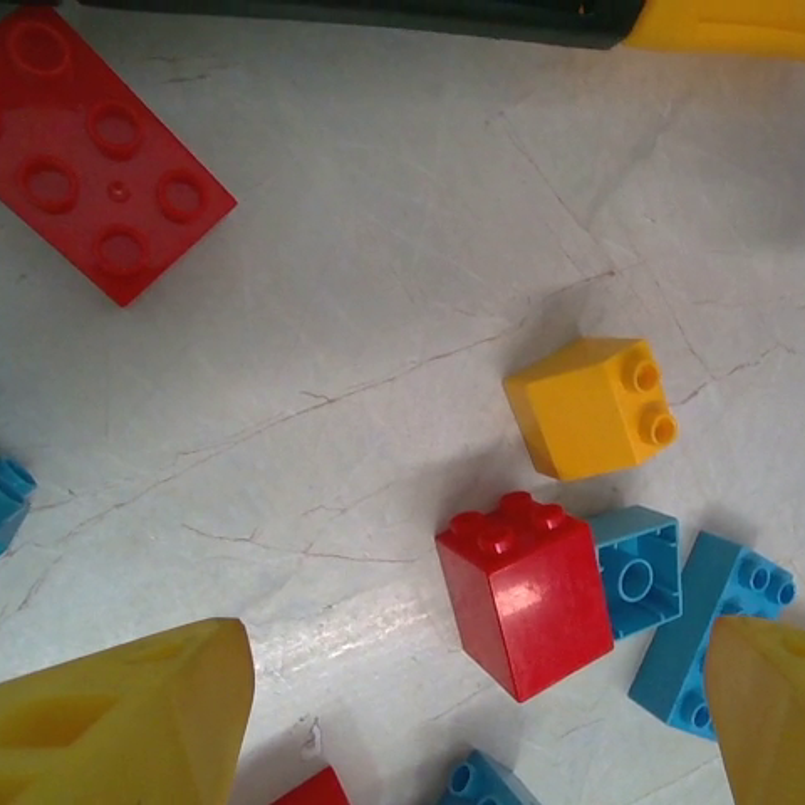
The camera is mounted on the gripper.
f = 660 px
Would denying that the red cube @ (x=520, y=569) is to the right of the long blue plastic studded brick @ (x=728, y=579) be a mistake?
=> no
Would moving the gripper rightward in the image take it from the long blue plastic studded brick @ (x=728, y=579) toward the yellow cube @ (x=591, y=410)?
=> no
